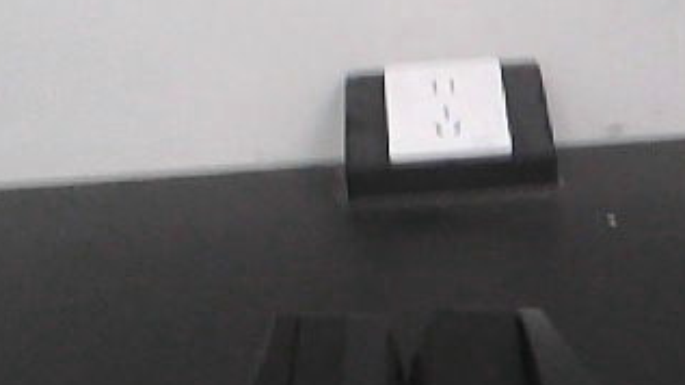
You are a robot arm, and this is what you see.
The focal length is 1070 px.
What width must the gripper clear to close on the wall socket at (x=448, y=104)? Roughly is fine. Spell it out.
Eight centimetres.
